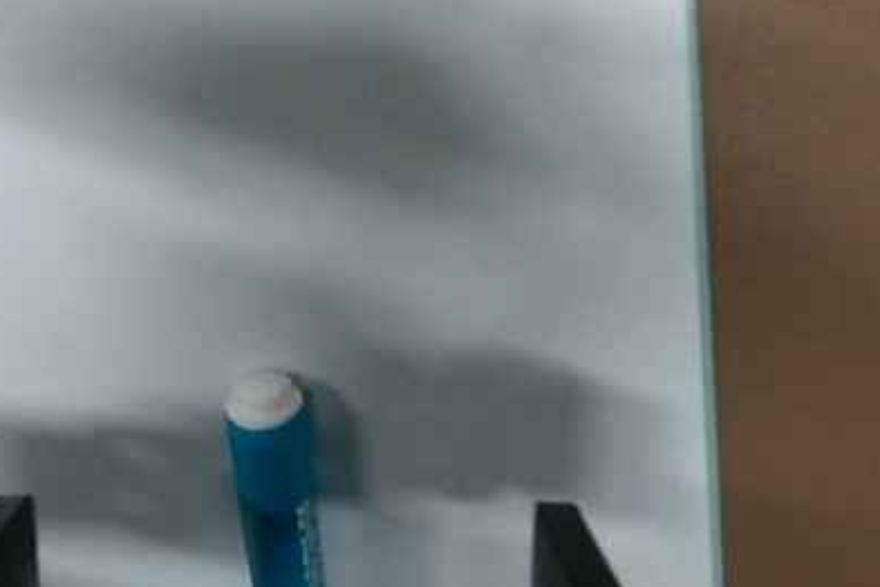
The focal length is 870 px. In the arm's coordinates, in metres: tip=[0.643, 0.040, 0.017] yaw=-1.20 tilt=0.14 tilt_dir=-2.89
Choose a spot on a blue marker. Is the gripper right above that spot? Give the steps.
Blue marker: at (283, 567)
Going straight down, the gripper lands at: (294, 508)
Gap right in the image ≈ -0.003 m
Gap up in the image ≈ -0.014 m
Image right, in the arm's axes = (cos(yaw), sin(yaw)) = (cos(-1.20), sin(-1.20)) = (0.362, -0.932)
Image up, in the arm's axes = (-sin(yaw), cos(yaw)) = (0.932, 0.362)
Move = gap right × image right + gap up × image up = -0.003 × (0.362, -0.932) + (-0.014) × (0.932, 0.362) = (-0.014, -0.002) m
New position = tip + move = (0.643, 0.040) + (-0.014, -0.002) = (0.629, 0.038) m
Distance to move = √((-0.014)² + (-0.002)²) = 0.014 m
Lined up (within 0.02 m)? 0.014 < 0.02, so yes
